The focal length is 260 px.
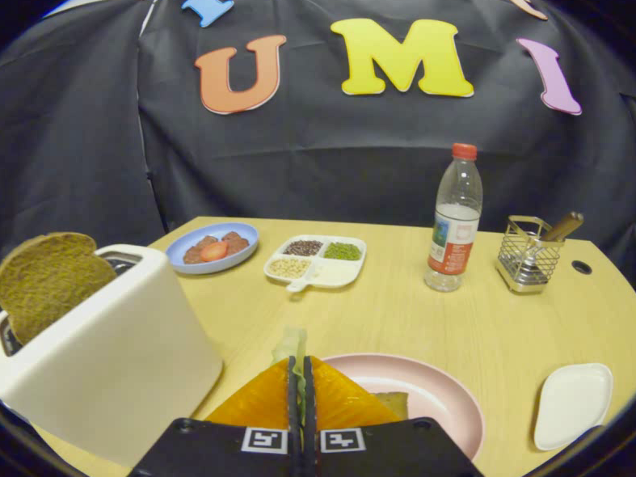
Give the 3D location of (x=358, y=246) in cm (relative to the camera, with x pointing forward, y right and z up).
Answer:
(48.1, 7.5, -1.8)

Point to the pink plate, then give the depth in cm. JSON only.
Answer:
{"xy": [431, 389], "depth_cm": 18.2}

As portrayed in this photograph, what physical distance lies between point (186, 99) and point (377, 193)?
719mm

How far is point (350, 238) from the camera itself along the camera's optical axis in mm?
502

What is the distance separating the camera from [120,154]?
66.7 cm

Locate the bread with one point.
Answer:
(392, 403)

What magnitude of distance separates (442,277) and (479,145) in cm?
47.7

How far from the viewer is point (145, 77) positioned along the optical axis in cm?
61.2

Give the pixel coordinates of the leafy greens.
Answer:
(290, 345)

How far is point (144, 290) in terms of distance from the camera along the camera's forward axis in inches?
5.79

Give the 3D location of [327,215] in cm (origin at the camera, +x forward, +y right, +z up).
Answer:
(74.4, 2.8, 7.6)

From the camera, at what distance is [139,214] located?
78.7cm

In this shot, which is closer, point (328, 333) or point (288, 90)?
point (328, 333)

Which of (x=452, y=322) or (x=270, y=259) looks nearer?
(x=452, y=322)

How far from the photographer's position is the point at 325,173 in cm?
69.4

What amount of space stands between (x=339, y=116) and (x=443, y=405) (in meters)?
0.713

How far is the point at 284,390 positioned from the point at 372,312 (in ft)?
0.806

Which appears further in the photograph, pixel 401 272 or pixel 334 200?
pixel 334 200

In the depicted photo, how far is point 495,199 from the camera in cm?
59.5

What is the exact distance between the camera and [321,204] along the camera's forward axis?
73.4 centimetres
